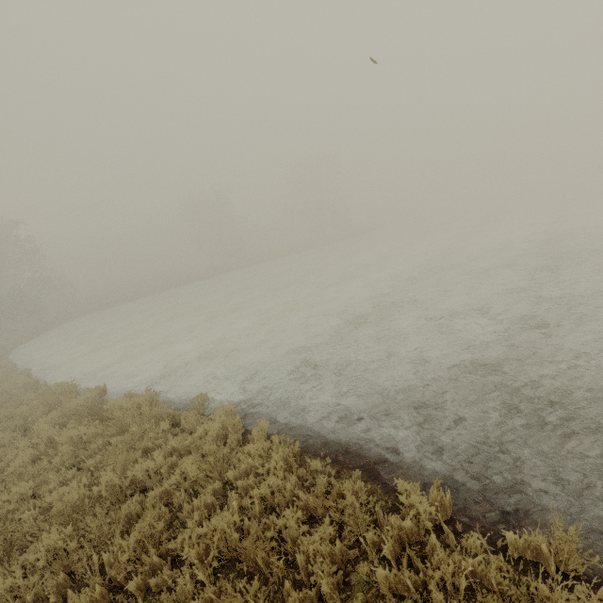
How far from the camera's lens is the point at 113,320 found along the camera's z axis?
102 ft

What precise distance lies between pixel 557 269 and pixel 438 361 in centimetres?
739

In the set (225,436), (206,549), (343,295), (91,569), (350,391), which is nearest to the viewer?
(206,549)

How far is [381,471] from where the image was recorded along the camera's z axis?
451cm

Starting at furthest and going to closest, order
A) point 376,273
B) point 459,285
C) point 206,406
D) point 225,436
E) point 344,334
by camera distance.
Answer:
point 376,273
point 459,285
point 344,334
point 206,406
point 225,436

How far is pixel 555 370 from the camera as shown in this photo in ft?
18.8

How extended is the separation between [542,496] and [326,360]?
220 inches

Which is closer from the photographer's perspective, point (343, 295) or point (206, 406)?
point (206, 406)

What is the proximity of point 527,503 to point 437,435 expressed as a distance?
1457 millimetres

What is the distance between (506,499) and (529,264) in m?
11.5

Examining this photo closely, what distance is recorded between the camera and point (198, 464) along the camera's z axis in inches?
201

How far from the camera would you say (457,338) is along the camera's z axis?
7902 millimetres

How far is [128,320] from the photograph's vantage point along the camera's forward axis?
93.8 ft

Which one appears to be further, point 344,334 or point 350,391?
point 344,334

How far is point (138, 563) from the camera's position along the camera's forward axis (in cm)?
388

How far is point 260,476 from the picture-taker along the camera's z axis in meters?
4.98

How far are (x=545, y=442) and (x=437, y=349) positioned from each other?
3.42 meters

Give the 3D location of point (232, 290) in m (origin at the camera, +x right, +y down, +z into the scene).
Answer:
(-6.84, -1.07, 29.77)

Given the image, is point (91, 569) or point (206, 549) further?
point (91, 569)

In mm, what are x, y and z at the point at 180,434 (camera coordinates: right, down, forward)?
(-2521, 2776, 6277)

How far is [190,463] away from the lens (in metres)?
5.21
